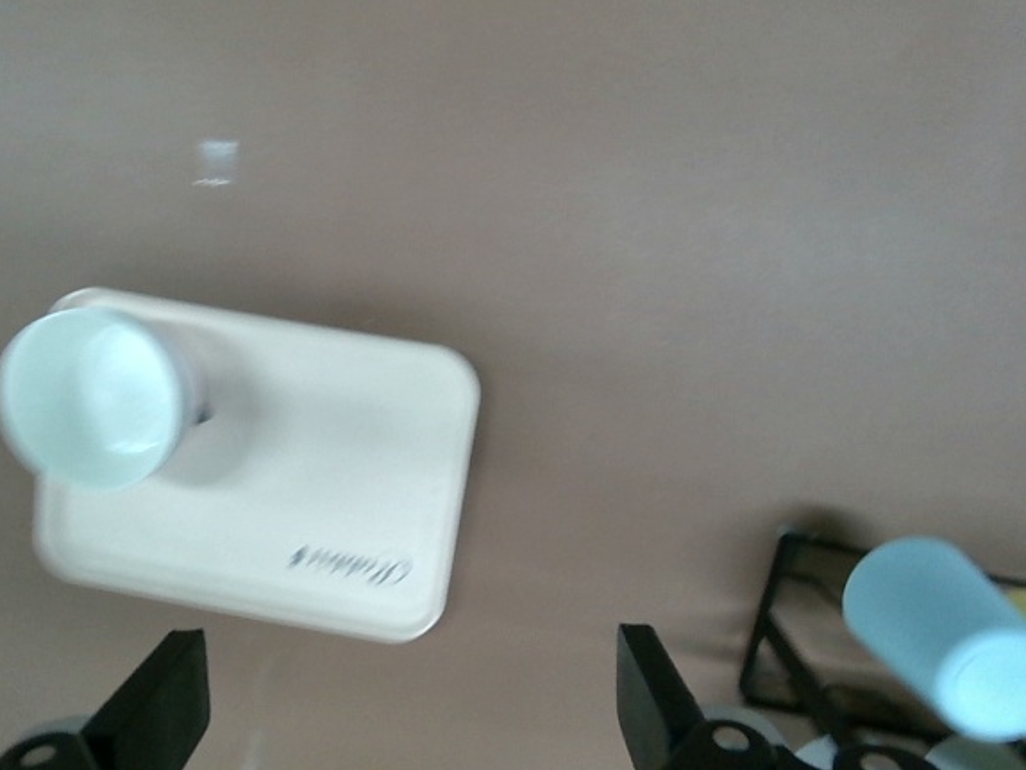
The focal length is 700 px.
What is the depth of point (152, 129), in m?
0.468
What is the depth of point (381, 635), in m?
0.518
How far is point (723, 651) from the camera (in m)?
0.504
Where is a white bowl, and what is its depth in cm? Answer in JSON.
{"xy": [88, 397], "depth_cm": 48.4}
